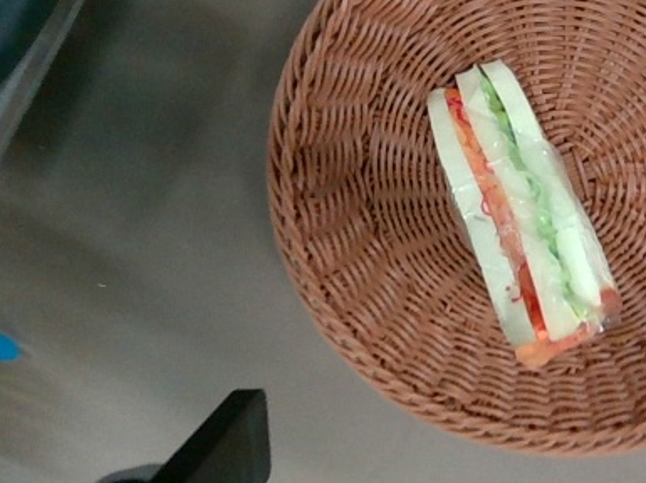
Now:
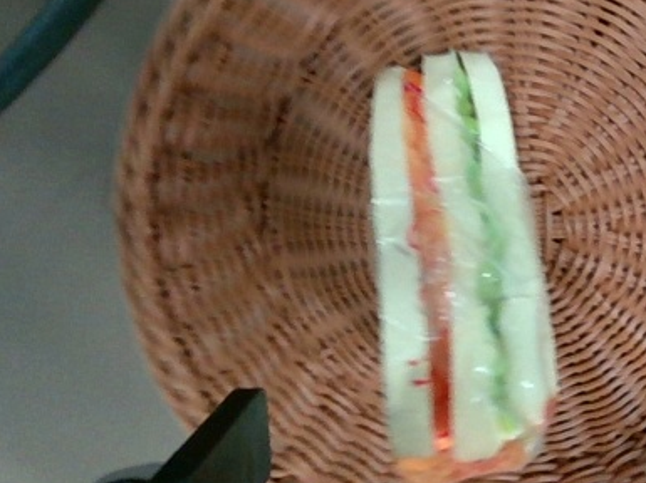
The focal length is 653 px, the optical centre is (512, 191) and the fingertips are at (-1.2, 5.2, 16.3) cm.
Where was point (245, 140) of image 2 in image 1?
[347, 171]
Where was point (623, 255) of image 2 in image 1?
[643, 177]
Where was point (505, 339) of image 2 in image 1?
[563, 257]
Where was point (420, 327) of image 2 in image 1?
[506, 265]
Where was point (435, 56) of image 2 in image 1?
[463, 72]
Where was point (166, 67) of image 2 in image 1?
[284, 139]
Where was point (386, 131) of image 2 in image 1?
[444, 138]
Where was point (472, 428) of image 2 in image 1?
[556, 318]
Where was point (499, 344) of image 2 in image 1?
[560, 262]
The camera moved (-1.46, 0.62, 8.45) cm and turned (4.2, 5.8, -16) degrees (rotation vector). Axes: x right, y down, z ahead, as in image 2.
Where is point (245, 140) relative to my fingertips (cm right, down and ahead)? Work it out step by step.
Same point in image 1: (347, 171)
Lens distortion: small
With the camera's turn undone = (347, 171) rotated by (-4.2, -5.8, 16) degrees = (282, 163)
Shift in x = 282 - 245 = 37 px
Pixels from centre = 282 - 512 = -230 px
Depth = (focal length × move right - pixels from centre × move ahead) / shift = (653 × (-1.46) - (-230) × 8.45) / 37 = (-953.38 - (-1943.5)) / 37 = 990.12 / 37 = 26.8 cm
Right of the camera = (x - centre x) × depth / focal length = (245 - 512) × 26.8 / 653 = -11.0 cm
Down from the camera = (y - centre y) × depth / focal length = (140 - 191) × 26.8 / 653 = -2.1 cm
From the fingertips = (right, down, depth) - fingertips = (-11.0, -2.1, 26.8) - (-1.2, 5.2, 16.3) = (-9.8, -7.3, 10.5) cm
Would the fingertips close on that exact spot? no
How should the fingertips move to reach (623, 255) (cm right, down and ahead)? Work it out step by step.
Same point in image 1: (643, 177)
Lens distortion: small
With the camera's turn undone = (643, 177) rotated by (-4.2, -5.8, 16) degrees = (569, 251)
Shift in x = 569 - 623 = -54 px
Pixels from centre = 569 - 512 = 57 px
Depth = (focal length × move right - pixels from centre × move ahead) / shift = (653 × (-1.46) - 57 × 8.45) / (-54) = (-953.38 - 481.65) / (-54) = -1435.03 / (-54) = 26.6 cm
Right of the camera = (x - centre x) × depth / focal length = (623 - 512) × 26.6 / 653 = 4.5 cm
Down from the camera = (y - centre y) × depth / focal length = (255 - 191) × 26.6 / 653 = 2.6 cm
From the fingertips = (right, down, depth) - fingertips = (4.5, 2.6, 26.6) - (-1.2, 5.2, 16.3) = (5.7, -2.6, 10.3) cm
Would the fingertips close on that exact spot? no
